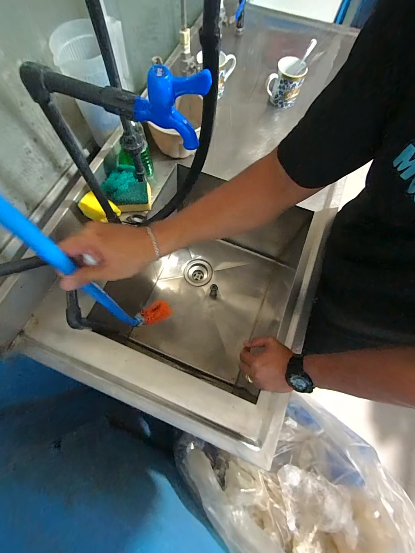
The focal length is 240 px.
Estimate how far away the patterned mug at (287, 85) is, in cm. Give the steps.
Opposite edges: (296, 56), (275, 107)
Physical span ~ 17.7 cm
Span in pixels = sqrt((296 - 275)**2 + (107 - 56)**2) = 55 px
Distance from the camera = focal length * physical span / span in pixels = 240 * 17.7 / 55 = 77.2 cm
